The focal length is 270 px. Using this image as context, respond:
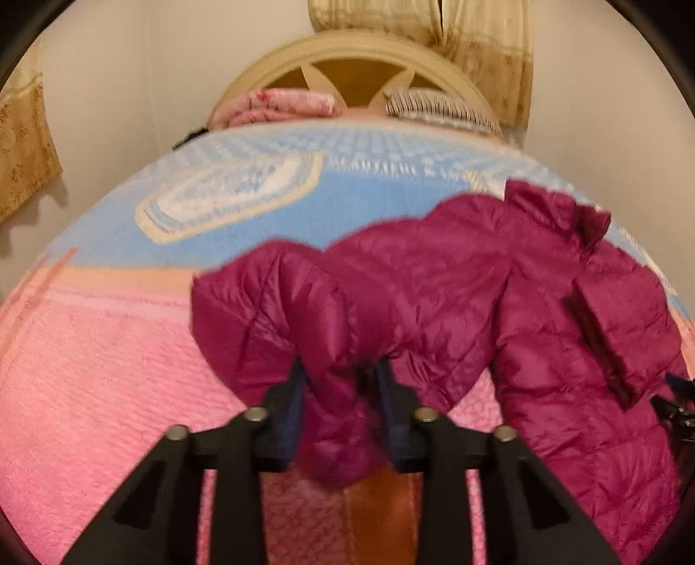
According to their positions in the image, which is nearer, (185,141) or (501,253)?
(501,253)

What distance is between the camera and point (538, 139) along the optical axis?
49.29 inches

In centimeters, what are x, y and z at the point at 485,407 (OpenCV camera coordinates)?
(8.8, 6.7, 13.3)

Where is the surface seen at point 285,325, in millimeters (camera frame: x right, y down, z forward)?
(-24, 13, 116)

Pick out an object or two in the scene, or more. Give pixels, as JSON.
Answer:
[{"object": "bedspread", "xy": [108, 370]}]

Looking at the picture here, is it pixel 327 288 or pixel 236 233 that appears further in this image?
pixel 236 233

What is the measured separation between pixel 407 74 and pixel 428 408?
67.39 inches

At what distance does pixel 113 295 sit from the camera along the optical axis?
0.640ft

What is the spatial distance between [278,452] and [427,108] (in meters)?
1.462

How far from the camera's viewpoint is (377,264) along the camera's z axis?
0.185 meters

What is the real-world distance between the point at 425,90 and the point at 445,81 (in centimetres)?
22.4

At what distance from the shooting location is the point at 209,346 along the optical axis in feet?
0.436

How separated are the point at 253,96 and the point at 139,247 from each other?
3.292 feet

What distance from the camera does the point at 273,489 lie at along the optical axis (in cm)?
10.1

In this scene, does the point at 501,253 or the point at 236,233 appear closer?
the point at 501,253

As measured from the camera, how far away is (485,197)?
0.926ft

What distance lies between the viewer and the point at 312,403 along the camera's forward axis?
103 mm

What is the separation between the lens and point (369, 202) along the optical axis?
0.316 m
